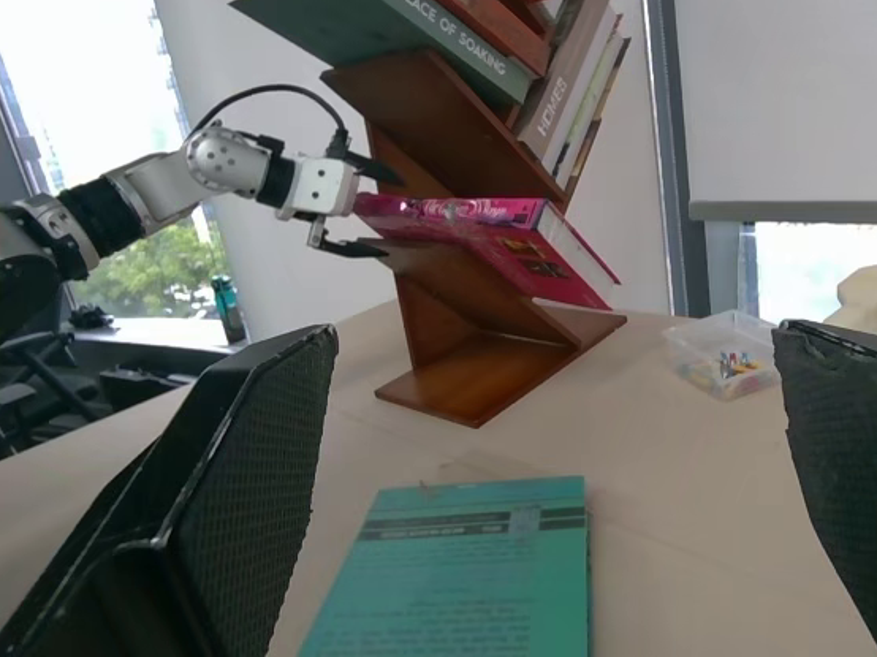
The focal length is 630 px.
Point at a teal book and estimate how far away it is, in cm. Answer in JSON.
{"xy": [456, 572], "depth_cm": 39.7}
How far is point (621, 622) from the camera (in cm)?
36.6
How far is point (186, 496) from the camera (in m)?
0.060
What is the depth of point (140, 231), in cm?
51.4
